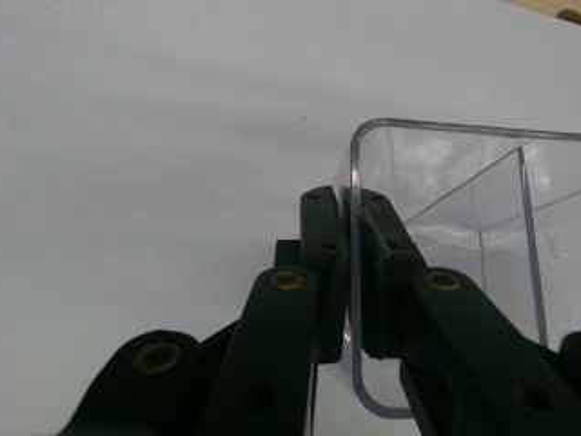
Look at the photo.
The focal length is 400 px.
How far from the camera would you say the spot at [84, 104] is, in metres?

0.171 metres

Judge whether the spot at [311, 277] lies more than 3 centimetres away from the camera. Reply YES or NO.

YES

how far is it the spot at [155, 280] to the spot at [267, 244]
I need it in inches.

1.9 inches

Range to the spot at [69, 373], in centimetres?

14.9 centimetres

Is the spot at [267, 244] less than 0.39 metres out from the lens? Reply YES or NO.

YES

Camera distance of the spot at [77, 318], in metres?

0.153 metres

